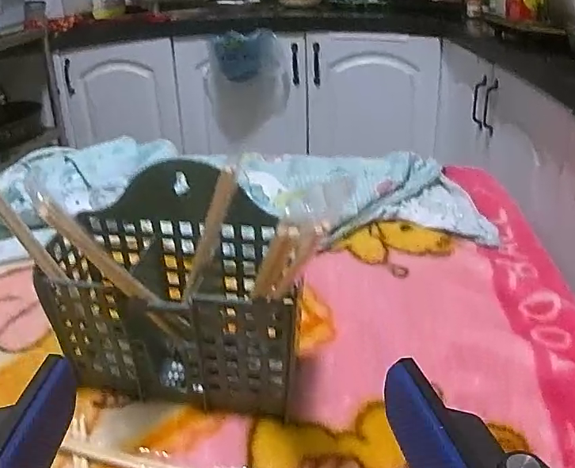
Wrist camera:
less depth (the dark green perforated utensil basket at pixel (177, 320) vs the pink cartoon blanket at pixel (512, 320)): the dark green perforated utensil basket
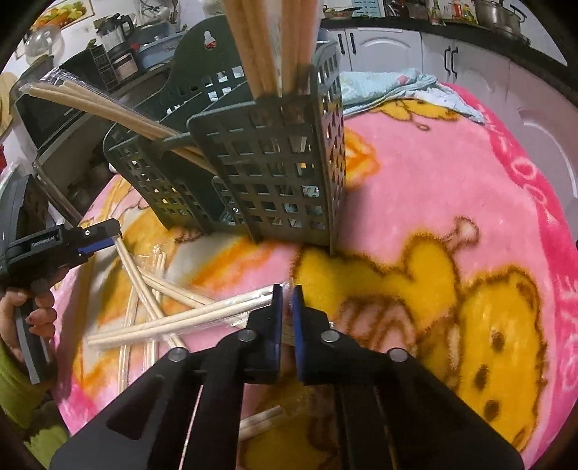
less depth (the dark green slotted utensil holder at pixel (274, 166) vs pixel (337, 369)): pixel (337, 369)
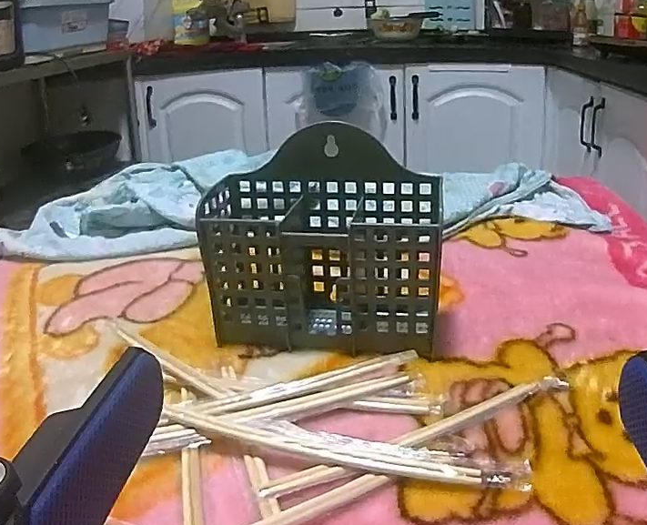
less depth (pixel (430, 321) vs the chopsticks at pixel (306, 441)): the chopsticks at pixel (306, 441)
